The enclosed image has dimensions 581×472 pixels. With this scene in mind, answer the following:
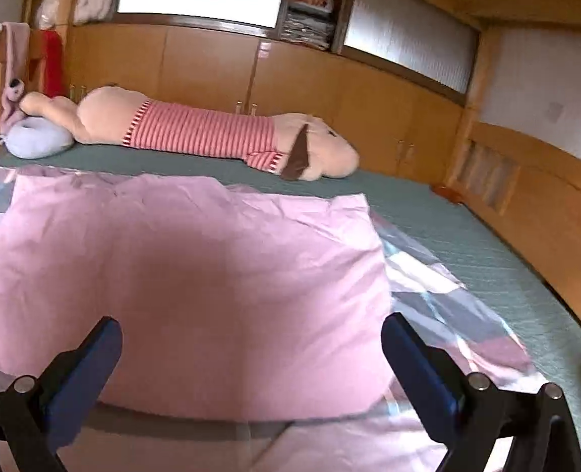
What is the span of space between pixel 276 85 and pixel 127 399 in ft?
4.08

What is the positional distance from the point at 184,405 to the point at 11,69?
1136 mm

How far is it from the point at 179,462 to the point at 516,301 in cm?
82.6

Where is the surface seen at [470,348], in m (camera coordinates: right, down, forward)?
(0.324, 0.197, 0.458)

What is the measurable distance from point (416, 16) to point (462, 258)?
3.799 ft

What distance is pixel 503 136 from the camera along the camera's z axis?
109.7cm

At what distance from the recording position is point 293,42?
1209 mm

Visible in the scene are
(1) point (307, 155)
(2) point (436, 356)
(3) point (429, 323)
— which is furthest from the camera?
(1) point (307, 155)

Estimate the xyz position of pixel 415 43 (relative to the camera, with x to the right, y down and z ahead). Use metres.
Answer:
(0.626, -0.901, 1.190)

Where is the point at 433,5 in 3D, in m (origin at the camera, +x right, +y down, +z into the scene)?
(0.747, -1.104, 1.088)

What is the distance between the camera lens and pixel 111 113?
91.0 cm

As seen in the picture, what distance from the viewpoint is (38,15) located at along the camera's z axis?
2.583 feet

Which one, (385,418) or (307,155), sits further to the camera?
(307,155)

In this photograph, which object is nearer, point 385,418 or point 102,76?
point 385,418

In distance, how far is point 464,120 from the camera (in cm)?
132.6

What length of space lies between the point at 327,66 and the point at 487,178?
87.6 cm

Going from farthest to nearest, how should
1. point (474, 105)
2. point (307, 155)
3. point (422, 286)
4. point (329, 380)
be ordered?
1. point (474, 105)
2. point (307, 155)
3. point (422, 286)
4. point (329, 380)

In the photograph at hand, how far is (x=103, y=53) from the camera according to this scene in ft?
3.27

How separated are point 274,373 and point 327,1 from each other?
5.341ft

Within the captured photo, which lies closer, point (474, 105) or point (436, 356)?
point (436, 356)

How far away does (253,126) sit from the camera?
1.05 metres

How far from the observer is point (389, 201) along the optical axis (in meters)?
1.06

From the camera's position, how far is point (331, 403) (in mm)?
302
